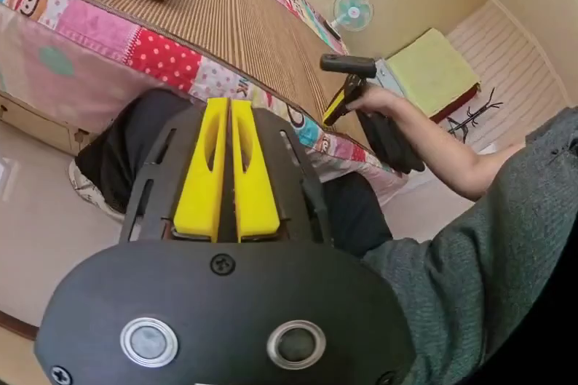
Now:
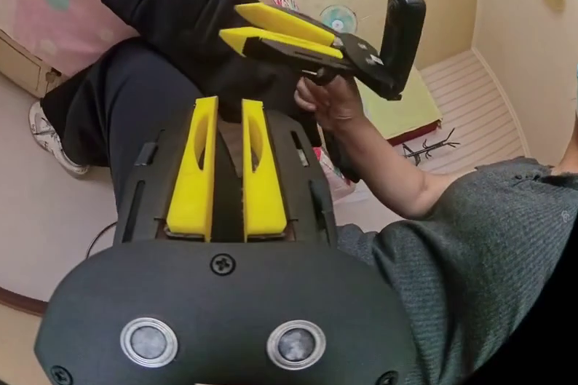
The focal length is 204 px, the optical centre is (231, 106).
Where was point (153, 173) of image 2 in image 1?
on the gripper
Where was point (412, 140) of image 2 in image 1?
[456, 112]
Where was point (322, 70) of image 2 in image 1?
moved
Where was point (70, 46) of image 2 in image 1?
[88, 107]
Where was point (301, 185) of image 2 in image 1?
on the gripper
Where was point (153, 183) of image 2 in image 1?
on the gripper
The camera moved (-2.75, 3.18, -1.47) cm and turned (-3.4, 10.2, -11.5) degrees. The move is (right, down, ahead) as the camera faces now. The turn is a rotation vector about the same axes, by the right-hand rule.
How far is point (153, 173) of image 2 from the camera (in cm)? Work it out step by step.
In image 1: it moves with the camera, so can't triangulate
Estimated depth ≈ 7.7 cm
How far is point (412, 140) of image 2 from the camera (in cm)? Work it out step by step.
In image 1: (456, 112)
Lens distortion: too large to triangulate
Estimated depth ≈ 194.7 cm
